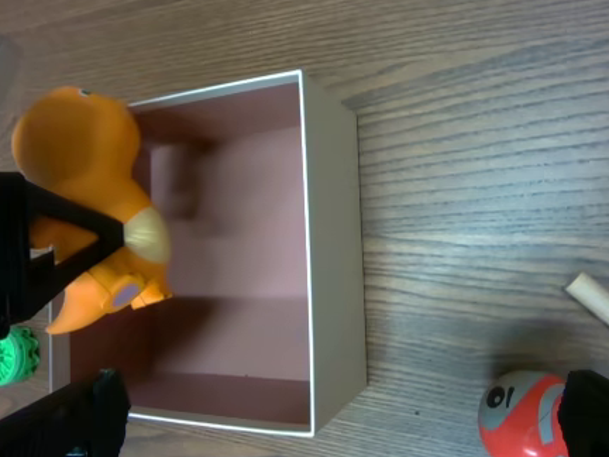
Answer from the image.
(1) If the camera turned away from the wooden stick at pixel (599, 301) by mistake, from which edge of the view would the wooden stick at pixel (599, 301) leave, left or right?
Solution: right
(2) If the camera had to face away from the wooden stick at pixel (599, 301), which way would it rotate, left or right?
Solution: left
